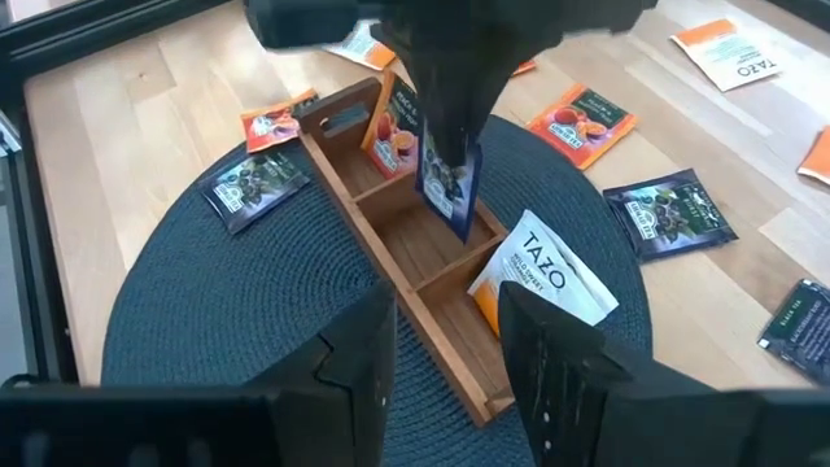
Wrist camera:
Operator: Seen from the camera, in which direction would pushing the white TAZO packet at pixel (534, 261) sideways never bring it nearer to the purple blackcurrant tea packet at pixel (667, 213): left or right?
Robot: Left
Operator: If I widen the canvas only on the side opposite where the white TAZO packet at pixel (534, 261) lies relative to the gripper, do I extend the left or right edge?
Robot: Left
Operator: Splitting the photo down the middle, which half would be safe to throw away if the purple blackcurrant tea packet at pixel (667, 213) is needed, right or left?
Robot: Left
